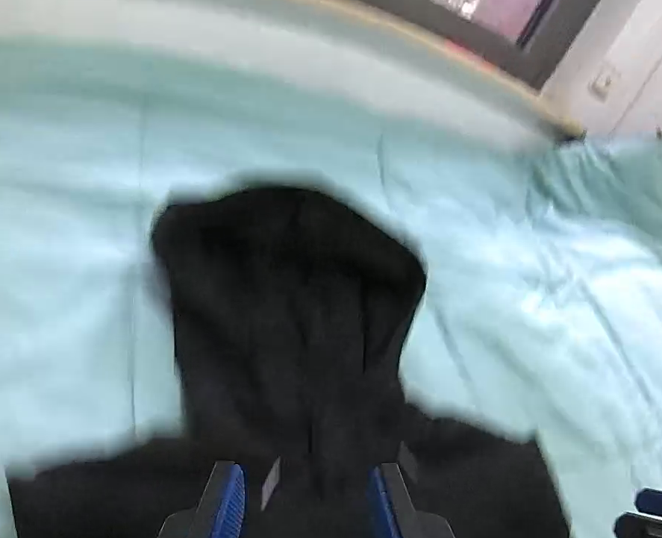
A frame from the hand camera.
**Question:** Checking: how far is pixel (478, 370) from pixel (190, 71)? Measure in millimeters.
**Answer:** 585 mm

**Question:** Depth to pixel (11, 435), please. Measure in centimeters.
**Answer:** 23.8 cm

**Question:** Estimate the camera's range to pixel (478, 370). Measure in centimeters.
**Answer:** 51.3 cm

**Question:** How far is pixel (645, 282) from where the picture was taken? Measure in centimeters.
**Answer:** 72.9 cm

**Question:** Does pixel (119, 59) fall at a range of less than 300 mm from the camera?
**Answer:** no

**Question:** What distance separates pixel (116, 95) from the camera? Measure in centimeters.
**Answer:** 55.8 cm

